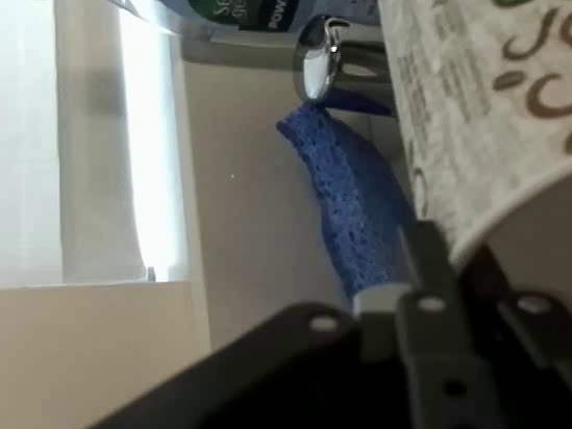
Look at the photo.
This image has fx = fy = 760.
**What's the depth to the point at (532, 353)? No need to be exact.**
0.11 m

**Judge whether the point at (227, 15) lies more than 0.5 m away from the camera.**
No

**How far back from the lens is the point at (166, 226)? No need to be exact.**
0.41 m

**which is deeper the point at (104, 96) or the point at (371, 283)**
The point at (104, 96)

**Where along the depth axis is the point at (179, 316), counting from the camera? No need to be exact.**
0.36 m

**Kindly provide the distance between the point at (227, 15) and the point at (166, 226). No need to be exact.**
0.12 m

**What is the distance between the camera and the point at (332, 208)? No need to be exact.**
0.32 m

